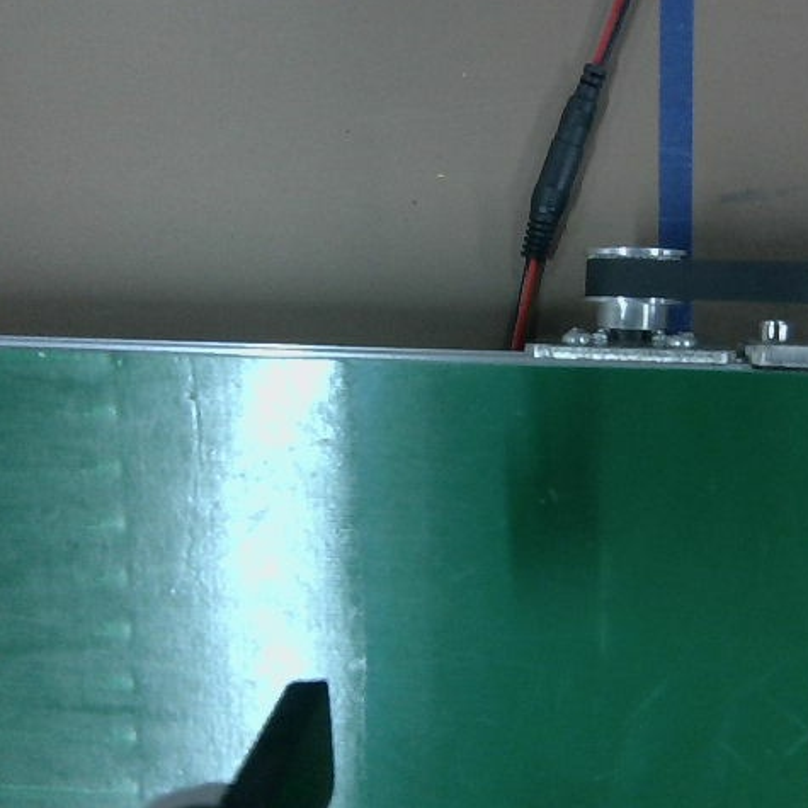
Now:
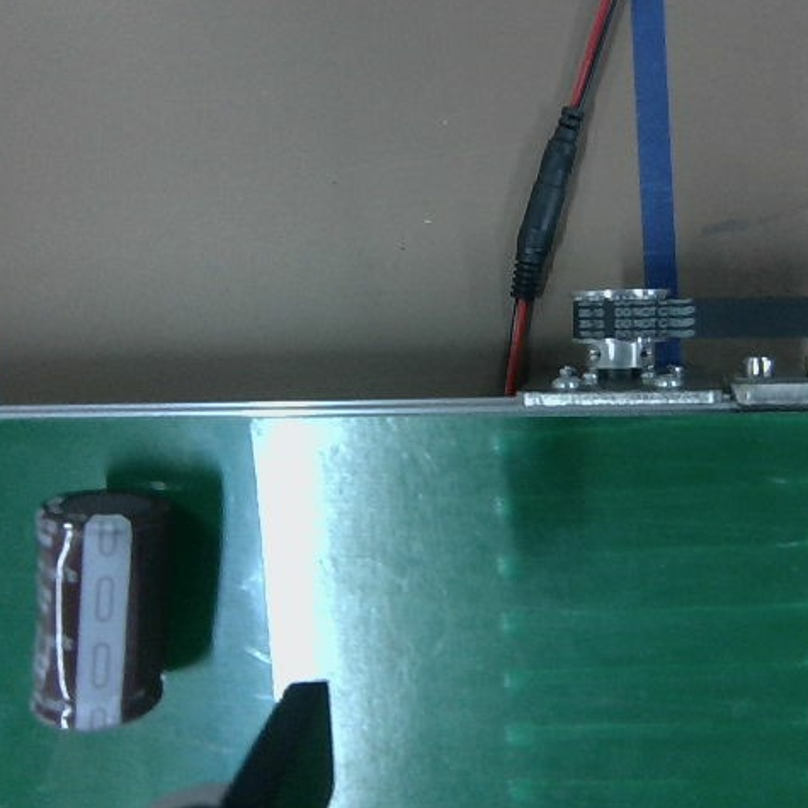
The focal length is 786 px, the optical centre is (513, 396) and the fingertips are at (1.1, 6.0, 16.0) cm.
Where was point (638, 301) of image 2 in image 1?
[653, 260]
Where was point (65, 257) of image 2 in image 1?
[67, 193]
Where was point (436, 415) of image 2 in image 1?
[444, 363]
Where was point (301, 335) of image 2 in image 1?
[305, 286]
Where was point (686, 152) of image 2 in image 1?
[708, 118]
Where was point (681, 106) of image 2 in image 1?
[705, 70]
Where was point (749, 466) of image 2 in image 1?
[760, 434]
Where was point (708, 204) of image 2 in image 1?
[727, 173]
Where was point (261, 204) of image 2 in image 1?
[271, 150]
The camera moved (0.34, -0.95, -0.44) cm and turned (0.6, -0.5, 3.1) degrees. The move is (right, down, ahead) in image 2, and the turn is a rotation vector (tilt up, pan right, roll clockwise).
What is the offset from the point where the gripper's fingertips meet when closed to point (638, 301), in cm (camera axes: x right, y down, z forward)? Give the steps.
Match in image 1: (653, 260)
Lens distortion: small
Corrected for the turn = (653, 260) rotated by (-0.6, 0.5, -3.1) degrees = (652, 261)
Shift in y = 261 - 301 = -40 px
Pixels from centre = 261 - 396 = -135 px
Depth = (focal length × move down - pixels from centre × move ahead) / shift = (786 × (-0.95) - (-135) × (-0.44)) / (-40) = (-746.7 - 59.4) / (-40) = -806.1 / (-40) = 20.2 cm
Right of the camera = (x - centre x) × depth / focal length = (638 - 513) × 20.2 / 786 = 3.2 cm
Down from the camera = (y - centre y) × depth / focal length = (301 - 396) × 20.2 / 786 = -2.4 cm
Offset = (right, down, depth) - fingertips = (3.2, -2.4, 20.2) - (1.1, 6.0, 16.0) = (2.1, -8.4, 4.2) cm
Would closing now pinch that exact spot? no
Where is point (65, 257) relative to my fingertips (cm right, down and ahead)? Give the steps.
Match in image 1: (67, 193)
Lens distortion: small
Corrected for the turn = (67, 193) rotated by (-0.6, 0.5, -3.1) degrees = (67, 227)
Shift in y = 227 - 257 = -30 px
Pixels from centre = 227 - 396 = -169 px
Depth = (focal length × move down - pixels from centre × move ahead) / shift = (786 × (-0.95) - (-169) × (-0.44)) / (-30) = (-746.7 - 74.36) / (-30) = -821.06 / (-30) = 27.4 cm
Right of the camera = (x - centre x) × depth / focal length = (65 - 513) × 27.4 / 786 = -15.6 cm
Down from the camera = (y - centre y) × depth / focal length = (257 - 396) × 27.4 / 786 = -4.8 cm
Offset = (right, down, depth) - fingertips = (-15.6, -4.8, 27.4) - (1.1, 6.0, 16.0) = (-16.7, -10.8, 11.4) cm
Would closing now pinch that exact spot? no
